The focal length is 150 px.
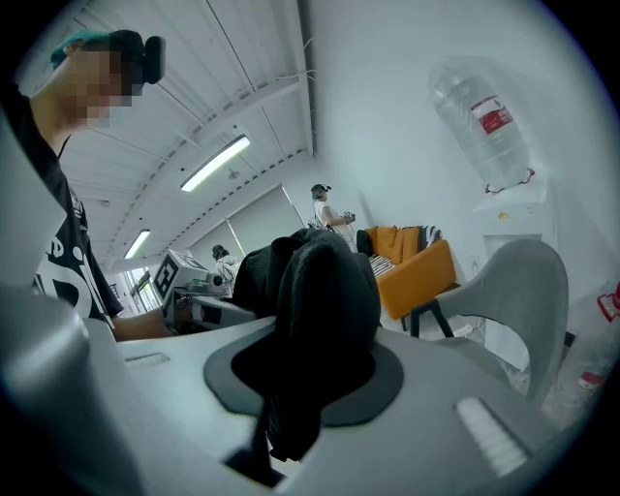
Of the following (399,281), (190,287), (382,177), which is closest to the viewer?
(190,287)

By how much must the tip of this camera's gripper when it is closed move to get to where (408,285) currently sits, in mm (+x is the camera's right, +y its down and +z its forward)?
(758, 248, 848)

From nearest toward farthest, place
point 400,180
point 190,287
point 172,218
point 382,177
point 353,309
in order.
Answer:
point 353,309
point 190,287
point 400,180
point 382,177
point 172,218

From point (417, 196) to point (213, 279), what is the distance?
1.42 m

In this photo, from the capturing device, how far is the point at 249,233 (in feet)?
11.82

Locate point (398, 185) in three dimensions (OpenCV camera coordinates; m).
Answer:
(0.844, -0.555, 1.186)

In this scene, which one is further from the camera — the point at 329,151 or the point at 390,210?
the point at 329,151

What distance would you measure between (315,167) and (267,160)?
110.0 cm

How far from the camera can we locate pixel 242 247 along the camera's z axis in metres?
3.65

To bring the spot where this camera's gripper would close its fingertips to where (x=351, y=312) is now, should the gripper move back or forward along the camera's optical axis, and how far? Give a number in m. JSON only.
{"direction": "back", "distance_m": 0.038}

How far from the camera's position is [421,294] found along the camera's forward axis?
95.1cm

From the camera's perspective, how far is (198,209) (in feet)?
9.97

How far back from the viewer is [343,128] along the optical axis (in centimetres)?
149.6

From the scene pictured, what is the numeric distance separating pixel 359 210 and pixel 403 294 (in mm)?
1729

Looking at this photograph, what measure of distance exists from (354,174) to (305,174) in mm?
1639

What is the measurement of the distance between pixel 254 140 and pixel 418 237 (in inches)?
106.77

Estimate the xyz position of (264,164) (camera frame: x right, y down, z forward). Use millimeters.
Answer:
(-942, -1776, 2918)

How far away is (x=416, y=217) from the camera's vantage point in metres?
1.16

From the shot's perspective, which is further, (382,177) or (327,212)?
(327,212)

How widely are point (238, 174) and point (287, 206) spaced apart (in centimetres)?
144.2

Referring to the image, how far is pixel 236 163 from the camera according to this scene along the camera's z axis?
240.4cm

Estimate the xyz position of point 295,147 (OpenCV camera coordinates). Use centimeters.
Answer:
(-26.3, -214.5, 288.1)

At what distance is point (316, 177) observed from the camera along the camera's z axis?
10.651 ft

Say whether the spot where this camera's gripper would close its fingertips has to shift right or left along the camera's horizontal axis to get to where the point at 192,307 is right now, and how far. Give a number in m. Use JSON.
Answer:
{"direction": "left", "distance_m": 0.153}

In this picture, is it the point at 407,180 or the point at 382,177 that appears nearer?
the point at 407,180

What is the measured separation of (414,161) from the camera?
0.86m

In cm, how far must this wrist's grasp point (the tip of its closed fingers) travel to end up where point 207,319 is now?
14.5
